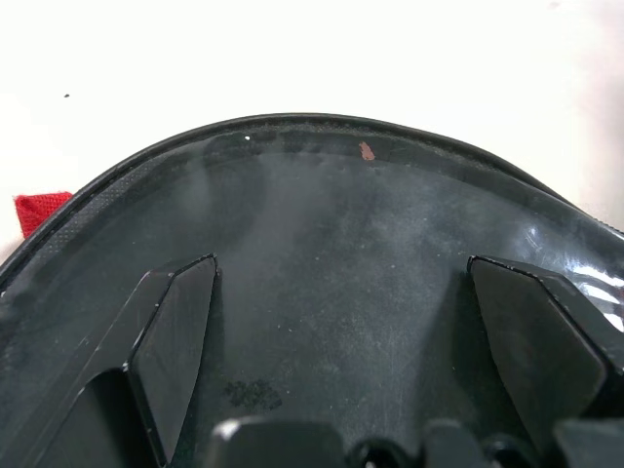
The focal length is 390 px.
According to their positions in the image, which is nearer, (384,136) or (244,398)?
(244,398)

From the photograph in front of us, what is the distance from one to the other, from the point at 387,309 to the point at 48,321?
0.086m

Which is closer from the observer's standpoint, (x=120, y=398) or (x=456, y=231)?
(x=120, y=398)

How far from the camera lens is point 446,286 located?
4.10 inches

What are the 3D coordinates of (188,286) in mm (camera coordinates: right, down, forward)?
(-27, 11, 85)

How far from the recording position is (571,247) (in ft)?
0.354

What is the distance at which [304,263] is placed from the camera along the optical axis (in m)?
0.107

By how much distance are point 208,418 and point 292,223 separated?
0.185 ft

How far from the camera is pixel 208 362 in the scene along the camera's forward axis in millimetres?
92

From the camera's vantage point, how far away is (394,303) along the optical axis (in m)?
0.101

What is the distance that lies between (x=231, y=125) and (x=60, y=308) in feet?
0.248

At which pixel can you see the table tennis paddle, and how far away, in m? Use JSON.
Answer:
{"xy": [331, 283], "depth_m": 0.104}

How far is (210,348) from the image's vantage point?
0.094m

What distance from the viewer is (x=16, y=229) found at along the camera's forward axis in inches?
4.98

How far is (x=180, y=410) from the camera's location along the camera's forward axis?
0.075 m

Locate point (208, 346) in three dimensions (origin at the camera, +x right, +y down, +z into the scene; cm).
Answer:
(-2.5, 2.7, 9.4)

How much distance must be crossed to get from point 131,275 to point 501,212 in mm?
109

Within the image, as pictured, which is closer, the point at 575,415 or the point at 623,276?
the point at 575,415
